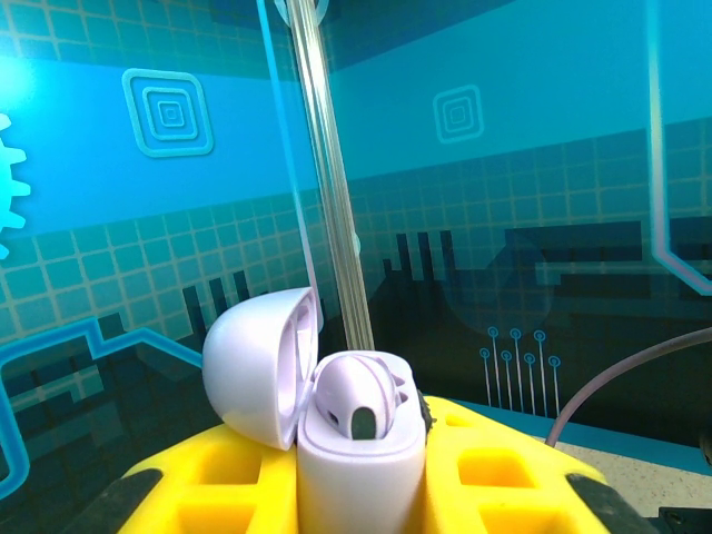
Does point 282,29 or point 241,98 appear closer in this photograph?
point 241,98

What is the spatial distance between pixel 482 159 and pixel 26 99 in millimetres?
577

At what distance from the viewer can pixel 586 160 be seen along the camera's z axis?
21.83 inches

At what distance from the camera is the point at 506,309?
26.57 inches

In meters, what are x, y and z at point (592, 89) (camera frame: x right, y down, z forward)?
(0.293, -0.219, 0.530)

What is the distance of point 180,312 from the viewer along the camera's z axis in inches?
23.77

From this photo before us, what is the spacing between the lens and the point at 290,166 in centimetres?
76.1

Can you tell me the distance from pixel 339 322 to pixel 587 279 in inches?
17.48

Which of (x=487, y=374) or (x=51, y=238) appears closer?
(x=51, y=238)

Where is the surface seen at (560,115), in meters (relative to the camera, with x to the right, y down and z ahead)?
(0.266, -0.197, 0.561)

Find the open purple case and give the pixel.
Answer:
(362, 467)

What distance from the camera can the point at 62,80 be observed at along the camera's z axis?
50.0 centimetres

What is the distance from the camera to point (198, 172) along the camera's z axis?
2.062 ft

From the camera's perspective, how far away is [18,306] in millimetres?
463

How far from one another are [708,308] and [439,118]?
1.416 feet

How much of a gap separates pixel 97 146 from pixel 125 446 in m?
0.376

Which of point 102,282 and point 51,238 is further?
point 102,282

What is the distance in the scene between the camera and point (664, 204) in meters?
0.514
